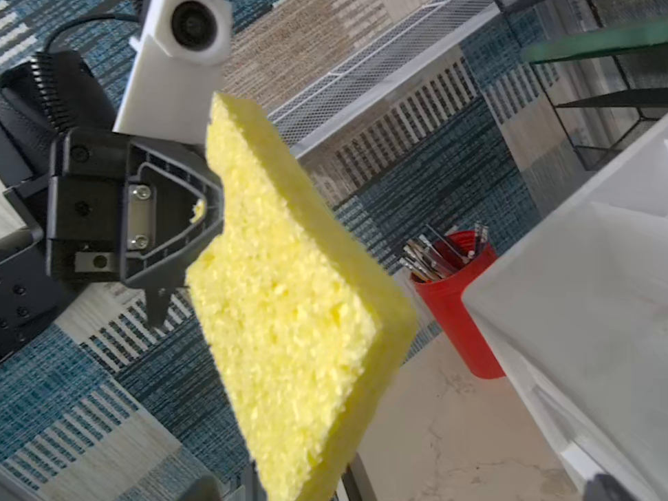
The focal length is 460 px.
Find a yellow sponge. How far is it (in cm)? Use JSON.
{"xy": [307, 321], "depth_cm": 12.2}
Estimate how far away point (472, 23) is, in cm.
63.7
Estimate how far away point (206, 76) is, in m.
0.243
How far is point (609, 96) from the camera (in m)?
0.670
